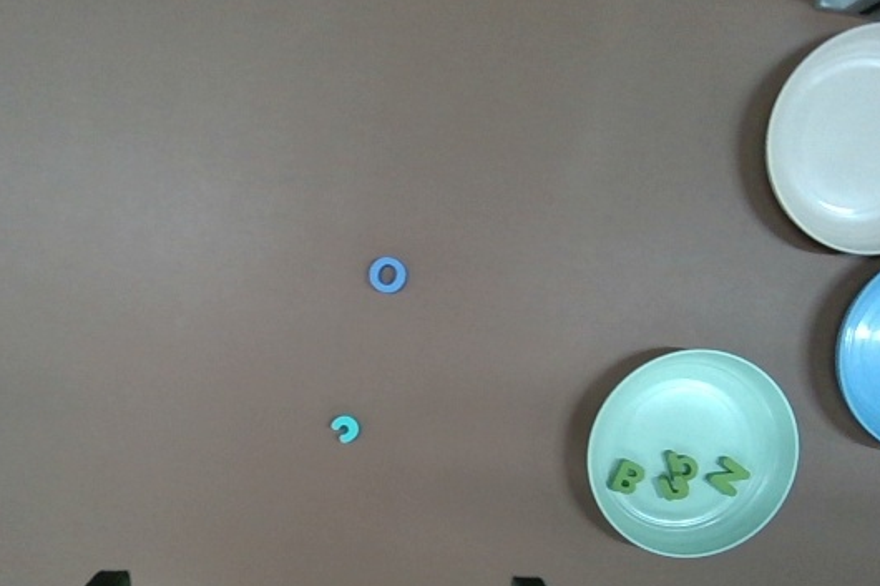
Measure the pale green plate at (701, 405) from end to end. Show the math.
Real span ≈ 19.3 cm
Edges: (588, 454), (797, 454)
Span in the image = 797 - 588 = 209 px
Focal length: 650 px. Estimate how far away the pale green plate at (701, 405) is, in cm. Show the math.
Depth = focal length × real span / span in the image = 650 × 19.3 / 209 = 60.0 cm
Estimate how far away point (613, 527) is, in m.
0.625
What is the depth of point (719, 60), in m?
0.580
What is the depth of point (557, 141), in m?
0.587
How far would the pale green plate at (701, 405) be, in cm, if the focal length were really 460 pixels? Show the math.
Depth = focal length × real span / span in the image = 460 × 19.3 / 209 = 42.5 cm
